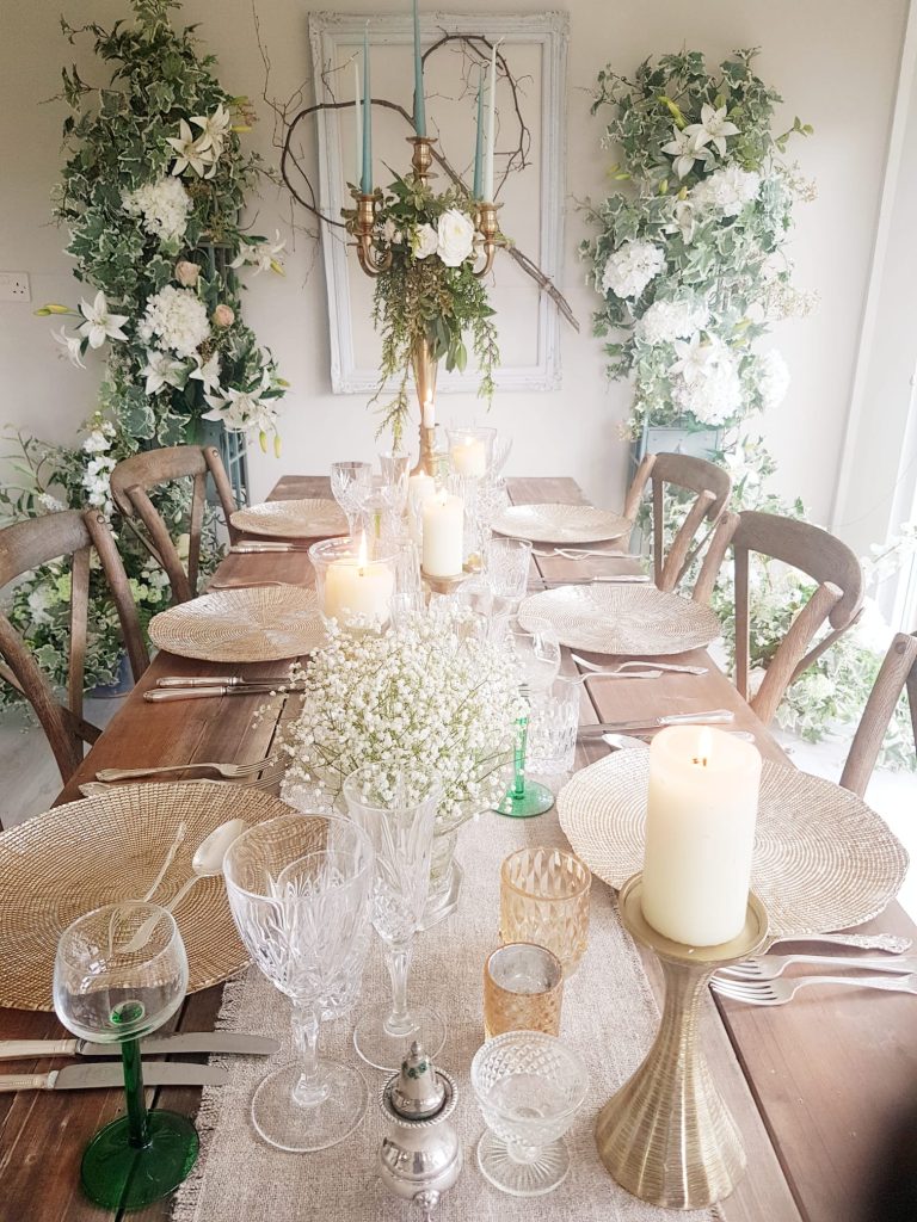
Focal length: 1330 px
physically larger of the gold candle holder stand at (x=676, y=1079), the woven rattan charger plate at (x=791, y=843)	the woven rattan charger plate
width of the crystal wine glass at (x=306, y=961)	7.3 cm
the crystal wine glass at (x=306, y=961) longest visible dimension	22.5 cm
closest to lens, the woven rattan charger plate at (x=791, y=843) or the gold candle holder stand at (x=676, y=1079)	the gold candle holder stand
